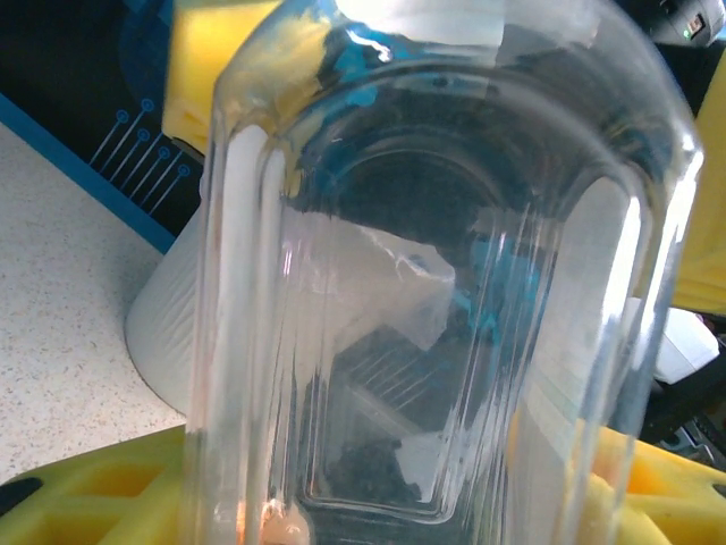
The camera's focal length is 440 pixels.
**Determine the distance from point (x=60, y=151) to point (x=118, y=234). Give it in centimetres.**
Approx. 16.4cm.

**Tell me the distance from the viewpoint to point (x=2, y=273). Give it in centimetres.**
Approx. 43.5cm.

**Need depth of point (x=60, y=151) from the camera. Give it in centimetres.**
Approx. 62.9cm.

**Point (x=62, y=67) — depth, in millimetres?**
Approx. 609mm.

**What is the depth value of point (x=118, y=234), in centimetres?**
Approx. 59.4cm.

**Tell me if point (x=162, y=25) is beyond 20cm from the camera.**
Yes.

